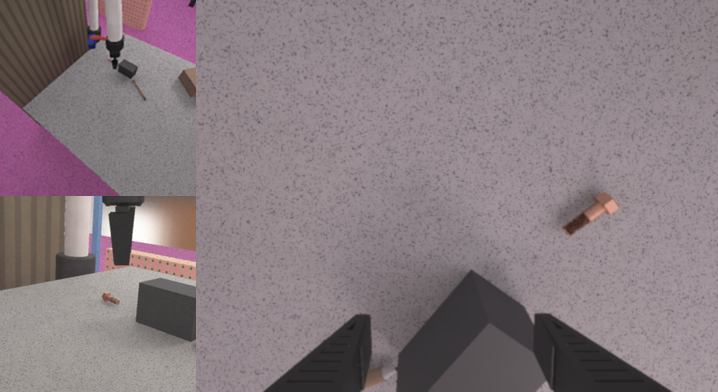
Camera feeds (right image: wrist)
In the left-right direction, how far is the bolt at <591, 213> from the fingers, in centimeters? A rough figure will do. Right by 9 cm.
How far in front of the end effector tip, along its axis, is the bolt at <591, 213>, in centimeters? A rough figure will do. Roughly 8 cm.
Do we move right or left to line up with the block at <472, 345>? Right.
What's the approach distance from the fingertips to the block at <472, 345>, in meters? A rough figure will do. Roughly 0.04 m.
